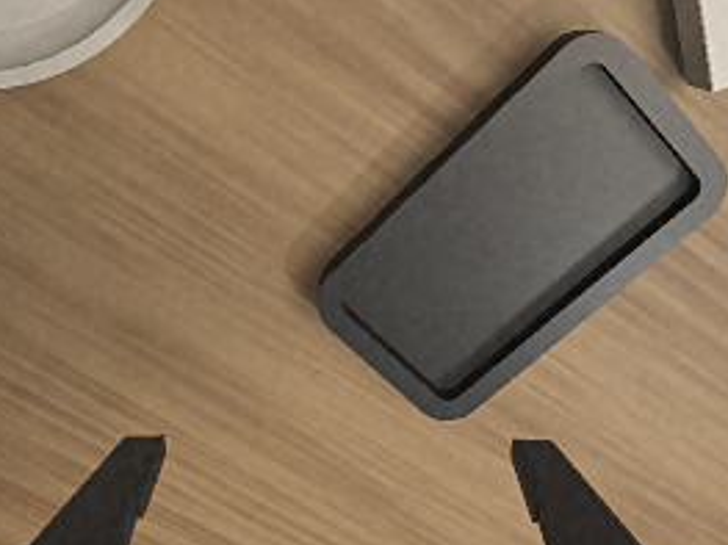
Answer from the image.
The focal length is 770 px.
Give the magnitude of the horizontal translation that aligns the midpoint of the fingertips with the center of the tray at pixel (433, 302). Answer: approx. 0.051 m
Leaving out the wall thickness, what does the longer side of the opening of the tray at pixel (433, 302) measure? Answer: approx. 0.102 m
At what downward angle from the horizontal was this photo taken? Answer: approx. 70 deg
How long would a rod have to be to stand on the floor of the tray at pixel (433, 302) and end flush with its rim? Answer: approx. 0.008 m
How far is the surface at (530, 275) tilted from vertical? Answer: approx. 90 deg
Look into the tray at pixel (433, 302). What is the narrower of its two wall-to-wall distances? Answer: approx. 0.052 m
